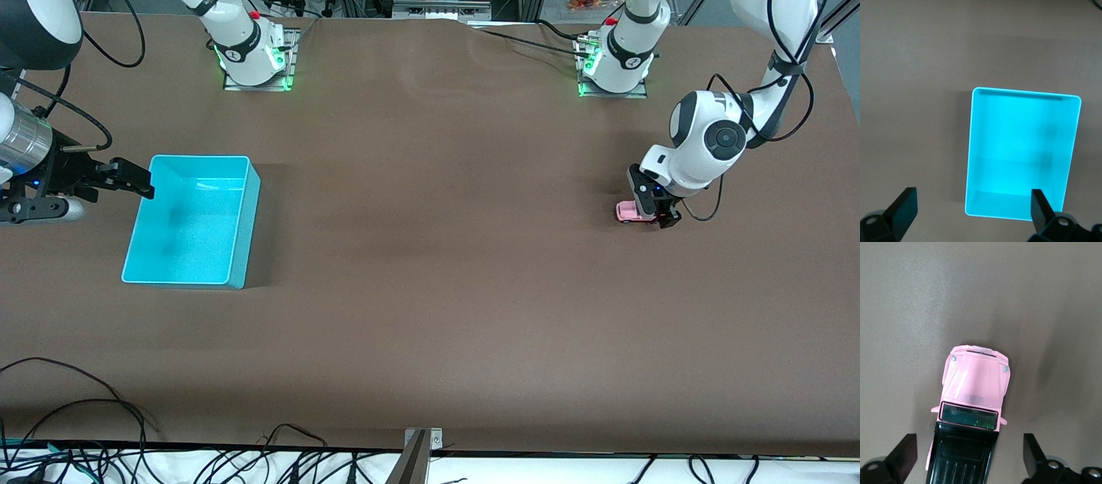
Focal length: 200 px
the bin at (1025,92) horizontal offset from tool tip = 94 mm to the right
Cam-frame gripper up/down to face the bin at (1025,92) = up
range to the bin at (1025,92) = 426 mm
